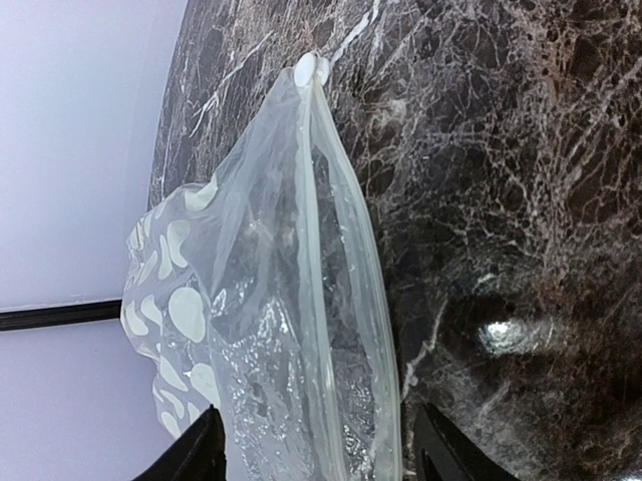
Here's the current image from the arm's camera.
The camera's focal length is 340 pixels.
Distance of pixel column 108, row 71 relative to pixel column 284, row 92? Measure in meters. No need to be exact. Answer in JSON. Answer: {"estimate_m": 0.39}
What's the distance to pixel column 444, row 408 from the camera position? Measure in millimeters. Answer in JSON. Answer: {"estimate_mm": 112}
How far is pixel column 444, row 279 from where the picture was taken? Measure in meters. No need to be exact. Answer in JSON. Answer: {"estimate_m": 0.11}
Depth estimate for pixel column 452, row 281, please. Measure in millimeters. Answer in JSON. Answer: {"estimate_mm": 108}
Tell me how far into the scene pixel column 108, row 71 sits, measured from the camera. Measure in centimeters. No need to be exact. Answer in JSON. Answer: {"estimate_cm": 39}
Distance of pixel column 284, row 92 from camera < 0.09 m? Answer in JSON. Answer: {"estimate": false}
